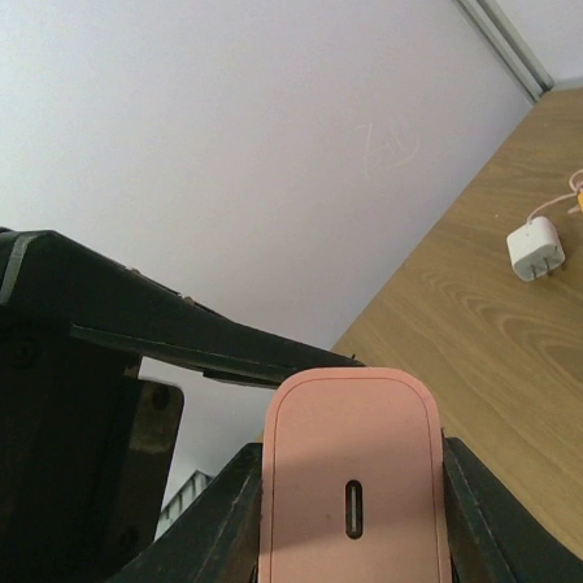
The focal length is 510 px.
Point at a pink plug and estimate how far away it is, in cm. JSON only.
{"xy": [352, 526], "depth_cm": 7.5}
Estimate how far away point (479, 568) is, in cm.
6.3
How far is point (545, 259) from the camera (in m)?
0.436
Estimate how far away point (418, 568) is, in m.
0.072
